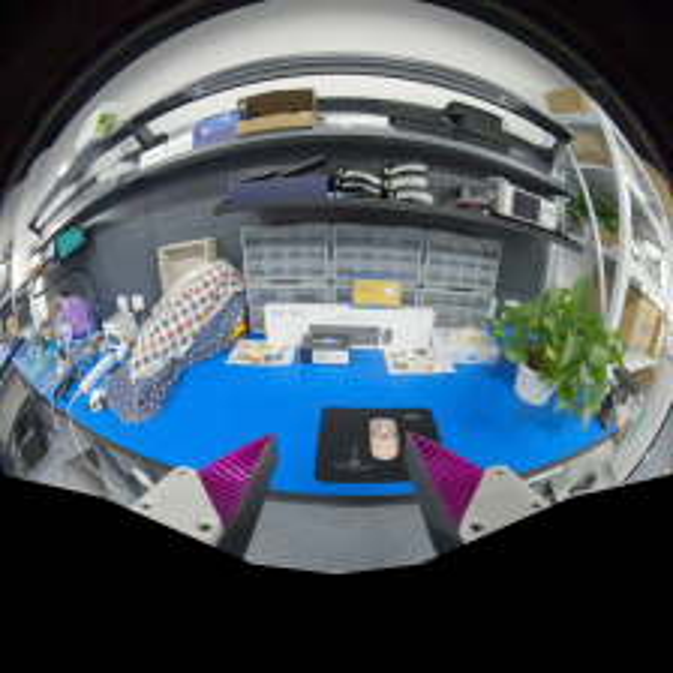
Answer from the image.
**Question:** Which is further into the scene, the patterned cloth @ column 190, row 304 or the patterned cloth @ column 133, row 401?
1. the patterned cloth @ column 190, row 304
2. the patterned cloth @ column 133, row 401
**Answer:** 1. the patterned cloth @ column 190, row 304

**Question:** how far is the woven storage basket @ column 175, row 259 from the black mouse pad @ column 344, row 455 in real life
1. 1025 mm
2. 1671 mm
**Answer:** 1. 1025 mm

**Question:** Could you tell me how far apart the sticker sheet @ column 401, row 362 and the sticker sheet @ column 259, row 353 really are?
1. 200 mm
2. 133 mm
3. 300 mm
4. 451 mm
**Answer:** 4. 451 mm

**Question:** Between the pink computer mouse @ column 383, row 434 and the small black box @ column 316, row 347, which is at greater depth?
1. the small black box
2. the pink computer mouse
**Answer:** 1. the small black box

